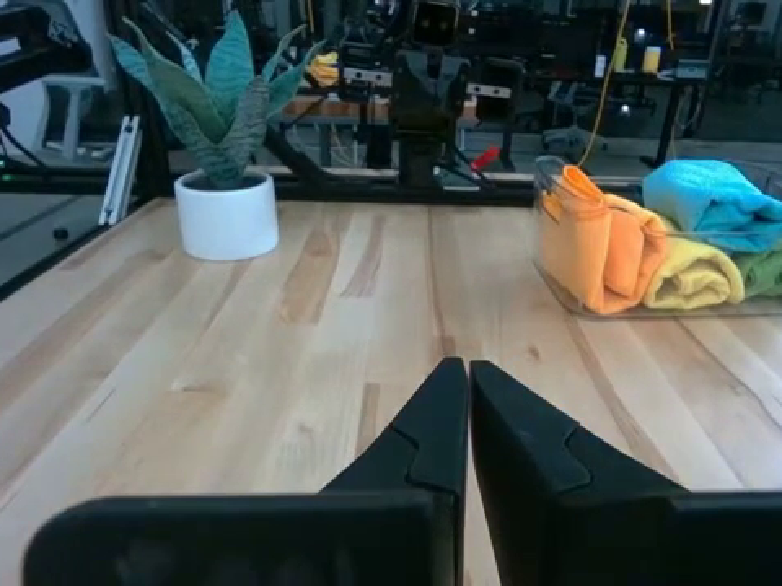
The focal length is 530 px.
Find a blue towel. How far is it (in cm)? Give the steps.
Position in the image: (698, 189)
Endpoints: (659, 166), (775, 243)
Apparent size = sqrt((775 - 659)^2 + (243 - 166)^2) = 139 px
Actual size: about 12.0 cm
Depth = focal length * actual size / apparent size = 530 * 12.0 / 139 = 45.8 cm
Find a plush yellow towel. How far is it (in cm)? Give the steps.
Position in the image: (698, 279)
Endpoints: (693, 309), (697, 241)
Apparent size = sqrt((697 - 693)^2 + (309 - 241)^2) = 68 px
Actual size: about 6.3 cm
Depth = focal length * actual size / apparent size = 530 * 6.3 / 68 = 49.1 cm
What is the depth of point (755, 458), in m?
0.319
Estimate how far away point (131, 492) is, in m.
0.274
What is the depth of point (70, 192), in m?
0.709
